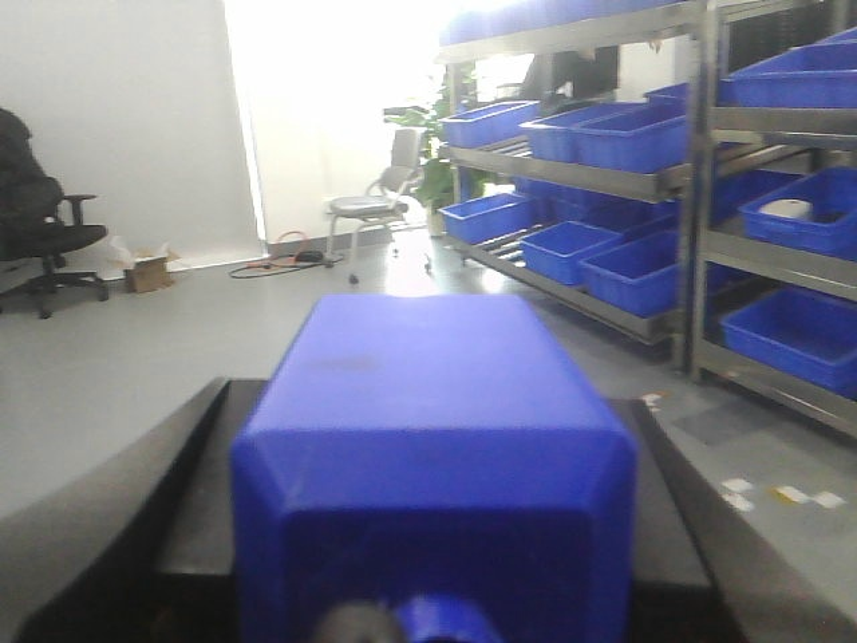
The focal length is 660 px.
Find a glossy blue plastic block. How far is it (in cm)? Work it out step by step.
Position in the image: (429, 457)
Edges: (232, 468), (635, 468)
Size in the image = 635 − 232 = 403 px
True size ≈ 4.2 cm
Depth = focal length × true size ÷ size in the image = 660 × 4.2 ÷ 403 = 6.9 cm
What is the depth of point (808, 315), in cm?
217.1
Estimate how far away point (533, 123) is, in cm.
284.5
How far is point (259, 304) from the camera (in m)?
3.50
